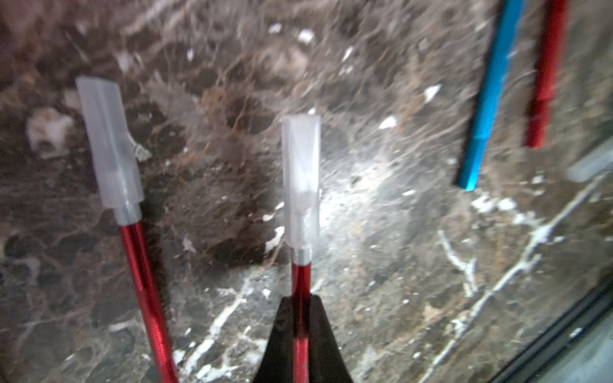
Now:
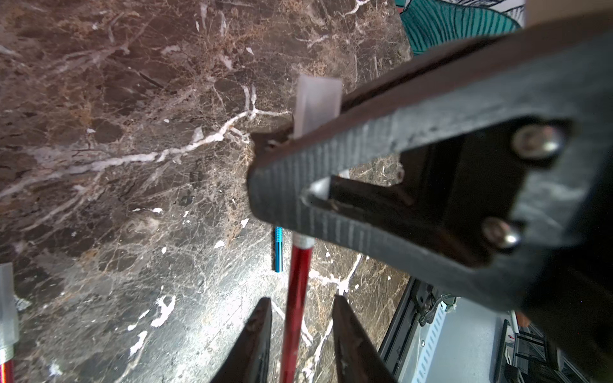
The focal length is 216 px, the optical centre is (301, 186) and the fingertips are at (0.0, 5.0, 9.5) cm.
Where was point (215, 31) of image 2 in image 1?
out of view
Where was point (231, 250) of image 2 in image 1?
[403, 137]
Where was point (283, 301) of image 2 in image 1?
[453, 233]
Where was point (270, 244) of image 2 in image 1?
[461, 140]
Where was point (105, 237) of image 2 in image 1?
[232, 72]
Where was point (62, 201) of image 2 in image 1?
out of view
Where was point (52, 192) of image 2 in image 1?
out of view
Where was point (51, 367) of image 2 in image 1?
[183, 241]
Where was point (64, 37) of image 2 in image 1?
out of view
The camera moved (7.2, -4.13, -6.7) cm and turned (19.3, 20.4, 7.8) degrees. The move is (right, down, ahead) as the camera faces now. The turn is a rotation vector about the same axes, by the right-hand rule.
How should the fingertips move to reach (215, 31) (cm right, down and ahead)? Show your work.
Same point in image 1: out of view, so can't triangulate
Depth by eye ≈ 20.4 cm
Right of the camera ≈ -8.1 cm
Down from the camera ≈ -13.7 cm
Offset = (right, down, depth) - fingertips = (-8.1, -13.7, 20.4) - (0.0, 5.0, 9.5) = (-8.1, -18.7, 10.9) cm
If I closed now, would that point be between the fingertips? no
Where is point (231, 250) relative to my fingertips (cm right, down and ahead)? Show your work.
Same point in image 1: (403, 137)
Lens distortion: small
Without the rotation = (403, 137) rotated by (-19.3, -20.4, -7.8) degrees = (316, 205)
Parallax in x = 316 - 231 = 85 px
Pixels from centre = 316 - 301 = 15 px
Depth = (focal length · move right - pixels from centre · move ahead) / parallax = (216 · 7.2 - 15 · (-6.7)) / 85 = (1555.2 - (-100.5)) / 85 = 1655.7 / 85 = 19.5 cm
Right of the camera ≈ -6.3 cm
Down from the camera ≈ 5.5 cm
Offset = (right, down, depth) - fingertips = (-6.3, 5.5, 19.5) - (0.0, 5.0, 9.5) = (-6.3, 0.5, 10.0) cm
If I closed now, would that point be between the fingertips? no
